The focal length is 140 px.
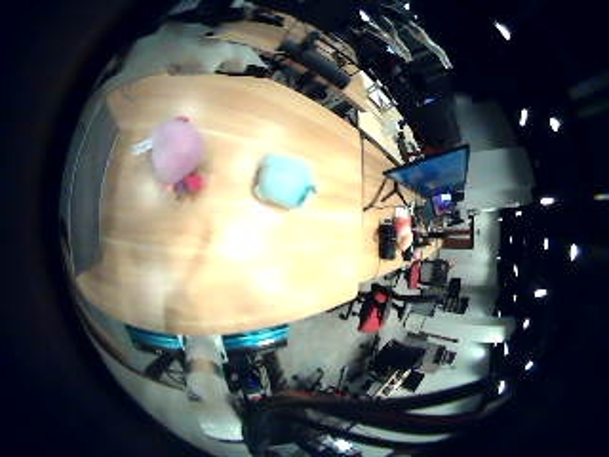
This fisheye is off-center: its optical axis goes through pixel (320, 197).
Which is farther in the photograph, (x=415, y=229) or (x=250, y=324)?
(x=415, y=229)

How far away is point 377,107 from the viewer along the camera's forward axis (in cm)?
93.4

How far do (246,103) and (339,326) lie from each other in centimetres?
200.1

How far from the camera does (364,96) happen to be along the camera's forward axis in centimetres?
58.9

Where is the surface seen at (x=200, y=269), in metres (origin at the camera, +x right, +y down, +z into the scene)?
(-0.251, 0.130, 0.234)

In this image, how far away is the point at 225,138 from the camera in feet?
0.933

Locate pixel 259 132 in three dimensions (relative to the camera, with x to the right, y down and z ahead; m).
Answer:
(-0.156, -0.208, 0.339)

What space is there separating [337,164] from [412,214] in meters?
0.945

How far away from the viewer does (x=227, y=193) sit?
287 mm

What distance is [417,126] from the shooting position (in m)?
1.127

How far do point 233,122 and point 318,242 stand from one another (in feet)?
1.366

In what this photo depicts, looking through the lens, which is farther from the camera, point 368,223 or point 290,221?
point 368,223

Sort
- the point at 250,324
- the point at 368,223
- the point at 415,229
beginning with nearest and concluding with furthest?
the point at 250,324 → the point at 368,223 → the point at 415,229

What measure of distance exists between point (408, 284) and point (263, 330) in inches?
87.28

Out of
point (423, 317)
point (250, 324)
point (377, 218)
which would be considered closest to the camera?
point (250, 324)

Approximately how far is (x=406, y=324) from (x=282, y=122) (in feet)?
14.295

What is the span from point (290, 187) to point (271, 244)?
0.503ft

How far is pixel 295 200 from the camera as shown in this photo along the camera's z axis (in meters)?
0.310

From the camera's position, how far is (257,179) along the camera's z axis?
13.05 inches

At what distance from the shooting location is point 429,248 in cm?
157.0

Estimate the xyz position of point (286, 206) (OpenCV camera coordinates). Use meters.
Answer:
(-0.082, -0.006, 0.372)

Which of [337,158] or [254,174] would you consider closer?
[254,174]

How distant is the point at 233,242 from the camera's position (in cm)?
28.5
